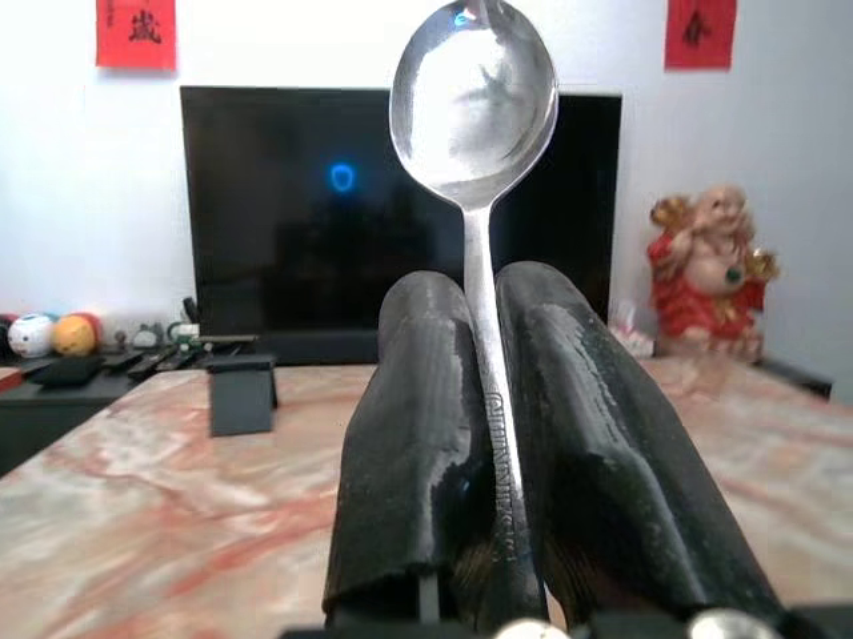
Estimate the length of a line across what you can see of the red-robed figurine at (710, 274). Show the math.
Real size ≈ 31.2 cm
Opposite edges: (653, 280), (778, 269)
Size in the image = √((778 - 653)² + (280 - 269)²) = 125 px
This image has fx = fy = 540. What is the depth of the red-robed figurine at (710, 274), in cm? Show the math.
Distance = focal length · real size / size in the image = 540 · 31.2 / 125 = 134.8 cm
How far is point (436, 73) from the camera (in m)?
0.119
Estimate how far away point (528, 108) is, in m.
0.115
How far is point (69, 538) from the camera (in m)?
0.380
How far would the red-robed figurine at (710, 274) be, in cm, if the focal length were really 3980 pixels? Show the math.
Distance = focal length · real size / size in the image = 3980 · 31.2 / 125 = 993.4 cm
